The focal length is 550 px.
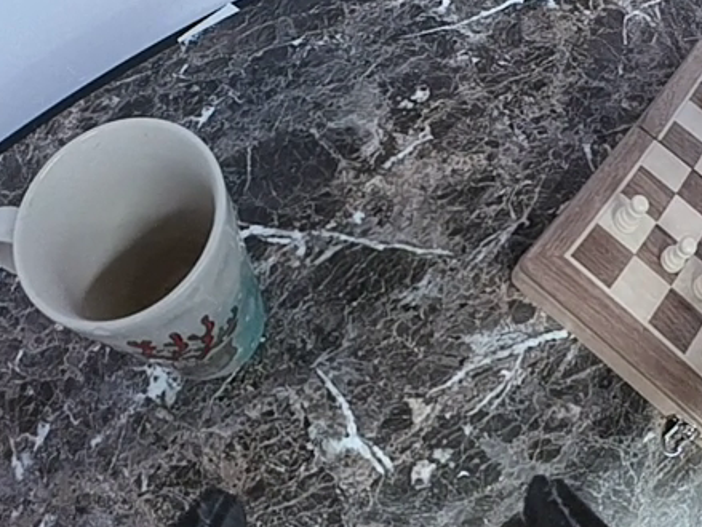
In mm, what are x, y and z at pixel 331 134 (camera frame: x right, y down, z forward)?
(-14, -89, 373)

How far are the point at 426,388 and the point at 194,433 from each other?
0.14 meters

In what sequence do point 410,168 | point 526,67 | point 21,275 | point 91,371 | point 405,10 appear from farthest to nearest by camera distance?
1. point 405,10
2. point 526,67
3. point 410,168
4. point 91,371
5. point 21,275

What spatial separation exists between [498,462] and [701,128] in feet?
0.90

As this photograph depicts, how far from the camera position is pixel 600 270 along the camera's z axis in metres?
0.30

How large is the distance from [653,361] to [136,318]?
26.6cm

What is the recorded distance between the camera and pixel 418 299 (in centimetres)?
32.5

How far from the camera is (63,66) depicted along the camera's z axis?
0.40m

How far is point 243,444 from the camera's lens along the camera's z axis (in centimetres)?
29.7

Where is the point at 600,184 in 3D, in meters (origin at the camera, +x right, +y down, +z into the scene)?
(0.158, -0.049, 0.321)

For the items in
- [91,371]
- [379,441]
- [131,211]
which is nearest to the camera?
[131,211]

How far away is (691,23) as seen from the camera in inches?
16.18

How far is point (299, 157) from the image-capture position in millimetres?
367

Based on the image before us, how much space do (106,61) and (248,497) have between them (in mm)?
365

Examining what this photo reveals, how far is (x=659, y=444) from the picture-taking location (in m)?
0.28

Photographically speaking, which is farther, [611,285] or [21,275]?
[611,285]

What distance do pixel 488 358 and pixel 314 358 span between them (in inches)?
3.97

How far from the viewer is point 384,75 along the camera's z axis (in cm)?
39.2

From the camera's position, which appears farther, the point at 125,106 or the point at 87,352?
the point at 125,106

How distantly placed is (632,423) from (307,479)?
0.19 metres

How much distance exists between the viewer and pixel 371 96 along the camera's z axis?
385 millimetres

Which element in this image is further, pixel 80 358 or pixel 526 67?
pixel 526 67

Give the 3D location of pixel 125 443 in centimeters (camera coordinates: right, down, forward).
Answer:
(-13.4, 10.9, 29.9)
